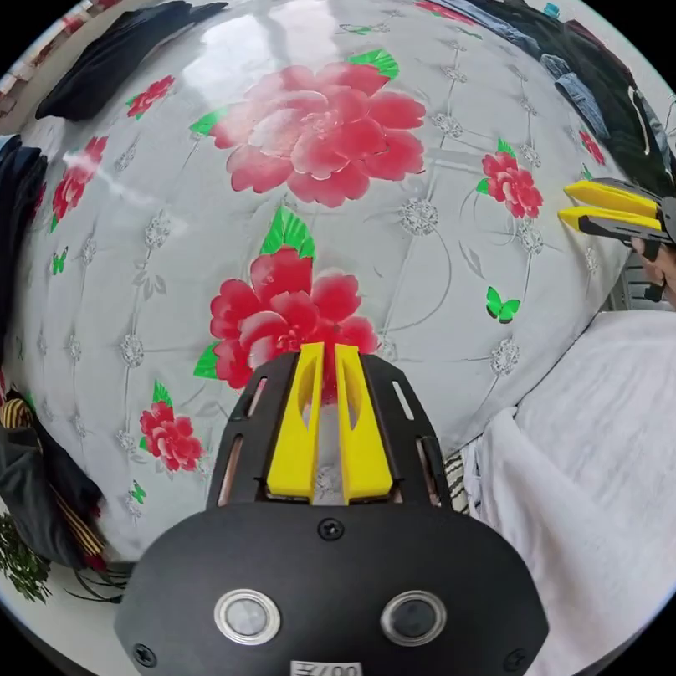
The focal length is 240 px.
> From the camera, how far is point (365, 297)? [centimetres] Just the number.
17.3
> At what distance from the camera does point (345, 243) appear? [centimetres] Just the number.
16.9
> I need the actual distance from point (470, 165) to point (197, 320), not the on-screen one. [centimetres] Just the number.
27.7
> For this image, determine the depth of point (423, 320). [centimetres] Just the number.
17.3
